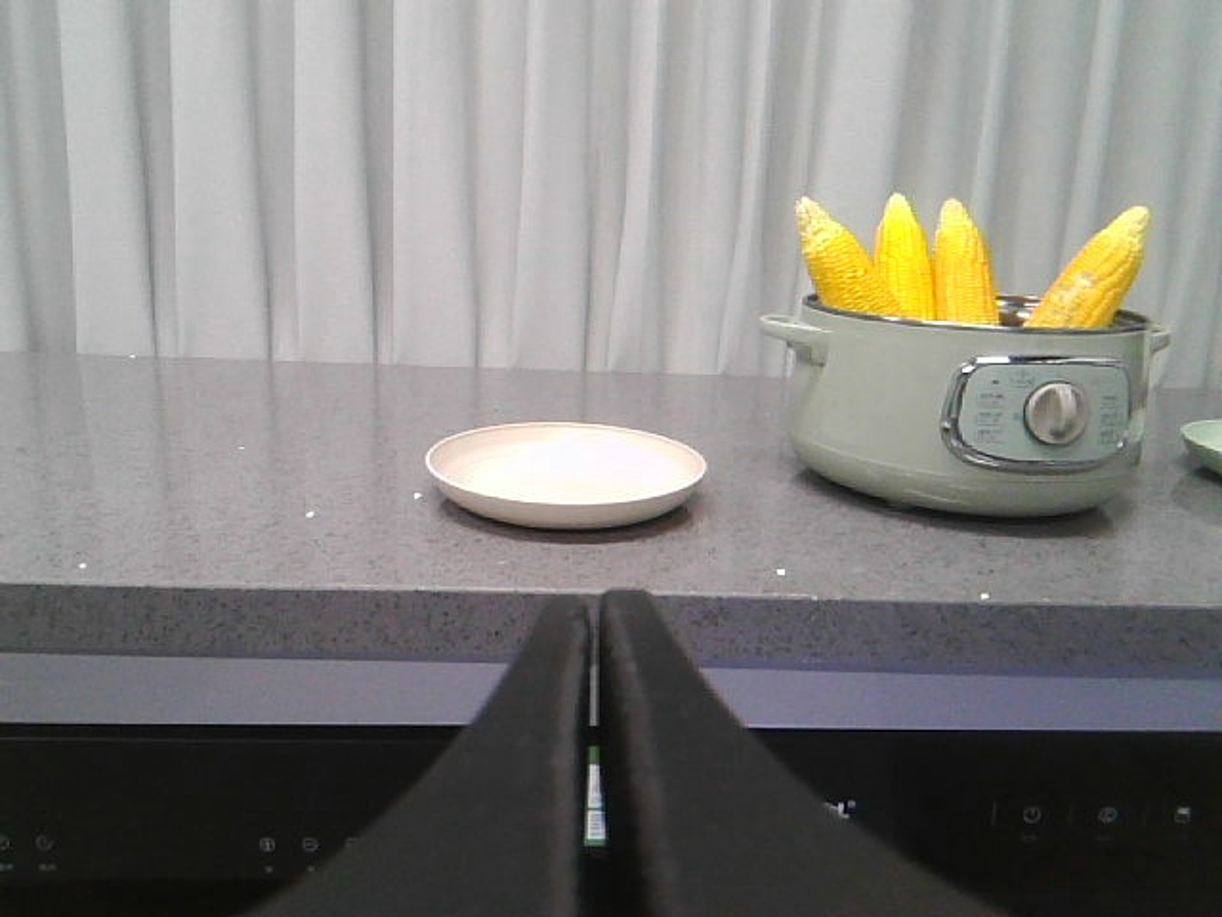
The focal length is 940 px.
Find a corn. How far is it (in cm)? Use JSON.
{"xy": [1083, 297], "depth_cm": 68.8}
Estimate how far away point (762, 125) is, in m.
1.046
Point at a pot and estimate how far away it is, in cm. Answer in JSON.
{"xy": [1007, 419], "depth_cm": 59.5}
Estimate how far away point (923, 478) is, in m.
0.622
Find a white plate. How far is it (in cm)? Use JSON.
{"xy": [541, 476], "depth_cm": 68.2}
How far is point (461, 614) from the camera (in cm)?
51.3
